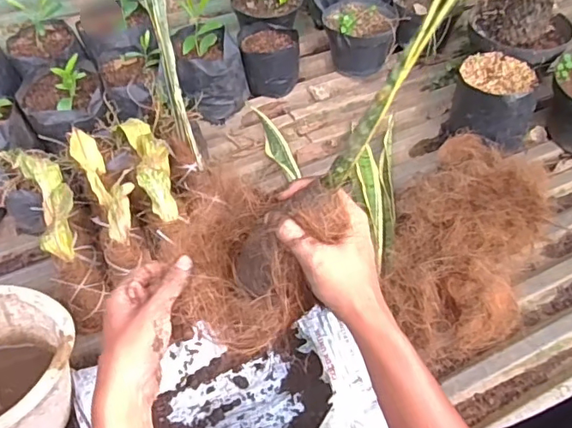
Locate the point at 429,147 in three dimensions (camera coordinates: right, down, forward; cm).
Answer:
(30.2, -14.0, 109.0)

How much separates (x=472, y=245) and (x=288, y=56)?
570 mm

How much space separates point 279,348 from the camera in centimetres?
81.1

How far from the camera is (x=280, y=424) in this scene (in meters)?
0.747

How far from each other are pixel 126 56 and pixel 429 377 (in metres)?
0.897

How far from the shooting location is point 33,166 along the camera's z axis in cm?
85.7

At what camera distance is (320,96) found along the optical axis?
118.4cm

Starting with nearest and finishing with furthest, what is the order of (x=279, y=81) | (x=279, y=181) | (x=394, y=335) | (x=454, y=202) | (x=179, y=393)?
1. (x=394, y=335)
2. (x=179, y=393)
3. (x=454, y=202)
4. (x=279, y=181)
5. (x=279, y=81)

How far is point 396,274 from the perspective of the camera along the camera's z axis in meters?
0.803

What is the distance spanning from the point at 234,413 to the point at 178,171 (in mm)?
416

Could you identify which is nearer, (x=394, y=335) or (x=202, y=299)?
(x=394, y=335)

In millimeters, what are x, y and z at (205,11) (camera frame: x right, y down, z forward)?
(-219, -551, 1430)

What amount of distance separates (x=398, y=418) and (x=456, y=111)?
2.539ft

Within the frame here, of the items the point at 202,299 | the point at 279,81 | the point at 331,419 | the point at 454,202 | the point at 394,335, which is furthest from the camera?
the point at 279,81

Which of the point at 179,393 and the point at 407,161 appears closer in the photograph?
the point at 179,393

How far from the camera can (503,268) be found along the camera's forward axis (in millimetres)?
833

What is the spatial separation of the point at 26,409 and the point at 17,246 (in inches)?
16.75

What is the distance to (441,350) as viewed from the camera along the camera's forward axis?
78.0cm

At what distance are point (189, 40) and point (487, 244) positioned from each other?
0.690m

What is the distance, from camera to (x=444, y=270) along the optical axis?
0.785 meters

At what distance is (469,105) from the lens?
1.002 m

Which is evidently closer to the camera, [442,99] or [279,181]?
[279,181]

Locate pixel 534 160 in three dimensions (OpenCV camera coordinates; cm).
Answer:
(49.7, -10.7, 102.5)
